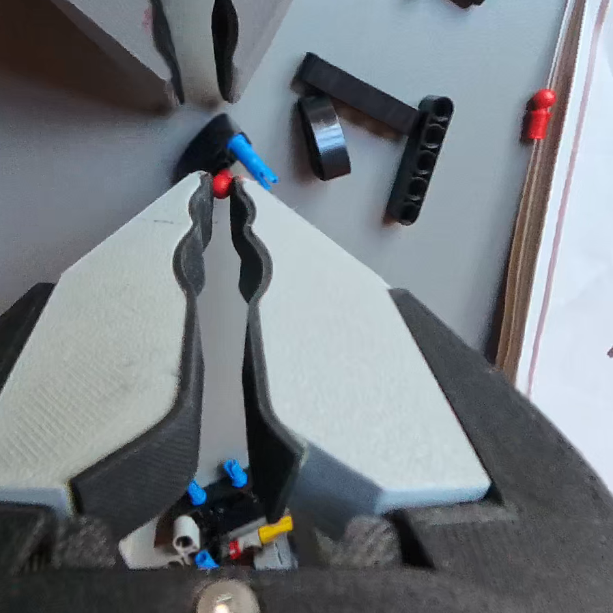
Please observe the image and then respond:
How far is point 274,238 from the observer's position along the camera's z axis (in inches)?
4.25

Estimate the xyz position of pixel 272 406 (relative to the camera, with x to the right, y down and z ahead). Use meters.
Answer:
(-0.005, 0.013, 0.076)

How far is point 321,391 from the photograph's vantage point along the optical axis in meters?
0.080

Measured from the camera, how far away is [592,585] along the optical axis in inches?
2.57

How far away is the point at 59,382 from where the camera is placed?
0.246 ft

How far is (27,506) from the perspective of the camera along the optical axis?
0.062 metres

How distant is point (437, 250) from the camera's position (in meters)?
0.189

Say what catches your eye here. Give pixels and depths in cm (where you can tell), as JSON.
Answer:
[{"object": "red pin", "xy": [221, 183]}, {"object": "connector", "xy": [203, 147], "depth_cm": 14.9}, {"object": "partly built model", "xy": [228, 516], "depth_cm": 20.2}]

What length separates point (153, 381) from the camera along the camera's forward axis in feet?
0.253

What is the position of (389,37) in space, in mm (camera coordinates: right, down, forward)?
(23, -79, 156)

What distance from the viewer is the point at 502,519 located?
6.9 centimetres
